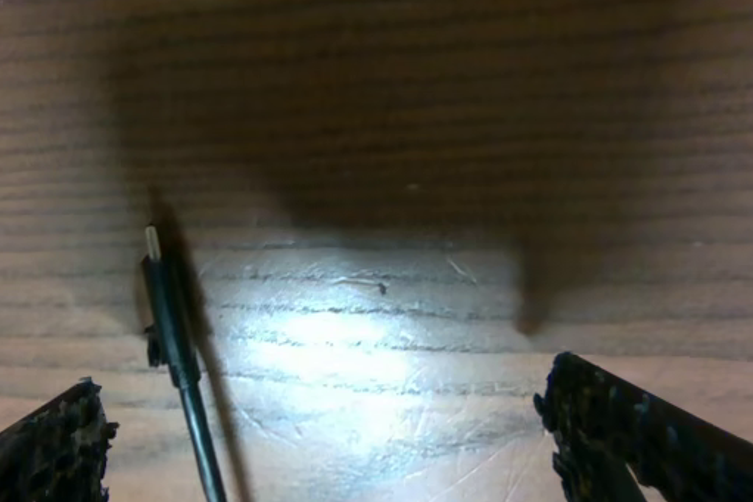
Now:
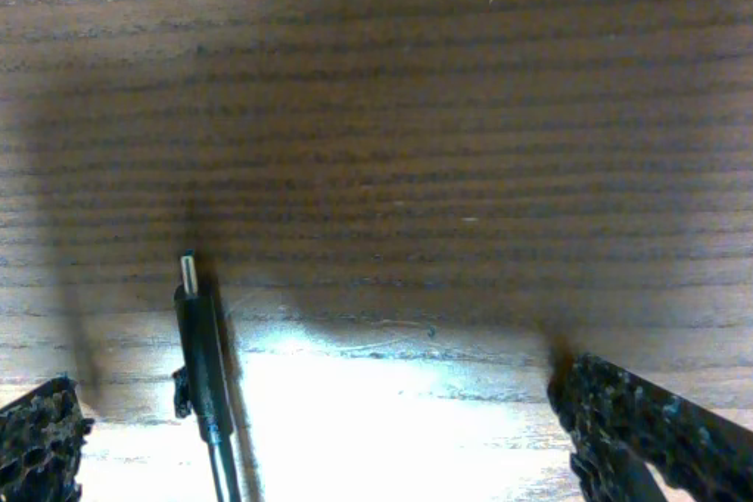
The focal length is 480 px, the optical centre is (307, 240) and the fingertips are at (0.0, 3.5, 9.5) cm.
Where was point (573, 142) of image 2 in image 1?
[505, 115]
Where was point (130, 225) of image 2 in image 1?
[105, 198]
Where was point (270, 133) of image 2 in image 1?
[226, 114]
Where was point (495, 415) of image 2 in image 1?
[445, 364]
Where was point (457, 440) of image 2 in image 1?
[411, 387]
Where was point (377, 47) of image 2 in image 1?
[322, 32]
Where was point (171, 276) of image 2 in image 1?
[141, 242]
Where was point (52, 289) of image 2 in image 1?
[47, 254]
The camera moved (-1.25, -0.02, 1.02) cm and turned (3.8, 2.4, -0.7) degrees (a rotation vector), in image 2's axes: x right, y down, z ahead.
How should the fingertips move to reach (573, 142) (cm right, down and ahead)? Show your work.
Same point in image 1: (505, 115)
Lens distortion: small
Without the rotation = (505, 115) rotated by (-3.8, -2.4, 0.7) degrees = (480, 152)
Shift in x = 480 − 573 = -93 px
Pixels from centre = 480 − 307 = 173 px
Depth = (focal length × move right − pixels from centre × move ahead) ÷ shift = (480 × (-1.25) − 173 × 1.02) ÷ (-93) = (-600 − 176.46) ÷ (-93) = -776.46 ÷ (-93) = 8.3 cm
Right of the camera = (x − centre x) × depth ÷ focal length = (573 − 307) × 8.3 ÷ 480 = 4.6 cm
Down from the camera = (y − centre y) × depth ÷ focal length = (142 − 240) × 8.3 ÷ 480 = -1.7 cm
From the fingertips = (right, down, depth) − fingertips = (4.6, -1.7, 8.3) − (0.0, 3.5, 9.5) = (4.6, -5.2, -1.2) cm
Between the fingers? no
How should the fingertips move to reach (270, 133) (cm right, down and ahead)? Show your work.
Same point in image 1: (226, 114)
Lens distortion: small
Without the rotation = (226, 114) rotated by (-3.8, -2.4, 0.7) degrees = (208, 146)
Shift in x = 208 − 270 = -62 px
Pixels from centre = 208 − 307 = -99 px
Depth = (focal length × move right − pixels from centre × move ahead) ÷ shift = (480 × (-1.25) − (-99) × 1.02) ÷ (-62) = (-600 − (-100.98)) ÷ (-62) = -499.02 ÷ (-62) = 8.0 cm
Right of the camera = (x − centre x) × depth ÷ focal length = (270 − 307) × 8.0 ÷ 480 = -0.6 cm
Down from the camera = (y − centre y) × depth ÷ focal length = (133 − 240) × 8.0 ÷ 480 = -1.8 cm
From the fingertips = (right, down, depth) − fingertips = (-0.6, -1.8, 8.0) − (0.0, 3.5, 9.5) = (-0.6, -5.3, -1.5) cm
Between the fingers? no
